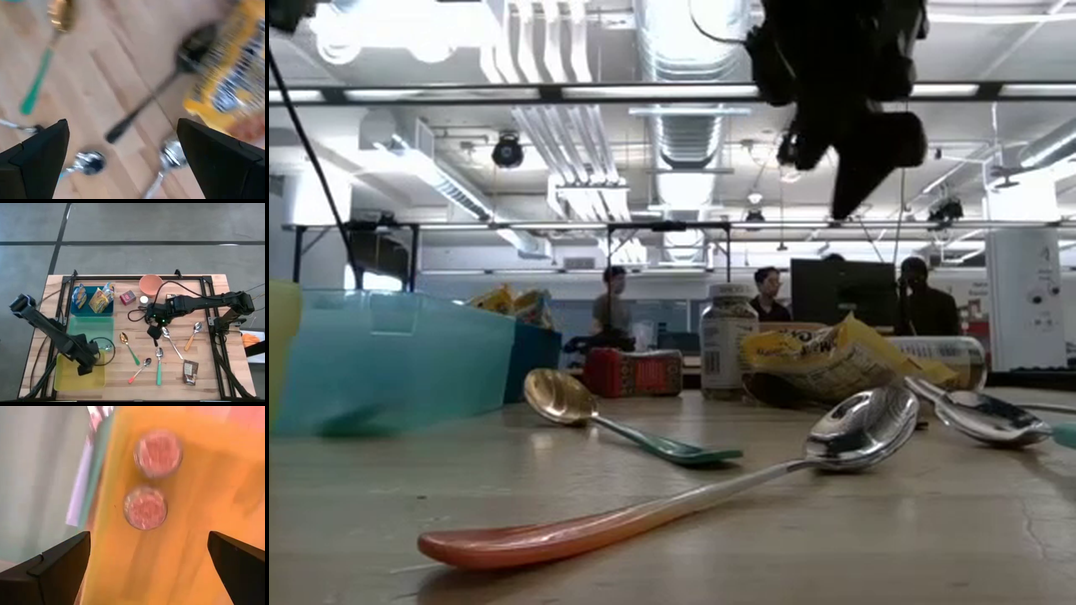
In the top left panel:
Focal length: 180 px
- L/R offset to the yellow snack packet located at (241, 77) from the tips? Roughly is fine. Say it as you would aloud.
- Right one hundred fourteen millimetres
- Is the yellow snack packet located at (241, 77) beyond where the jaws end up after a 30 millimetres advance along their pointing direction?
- Yes
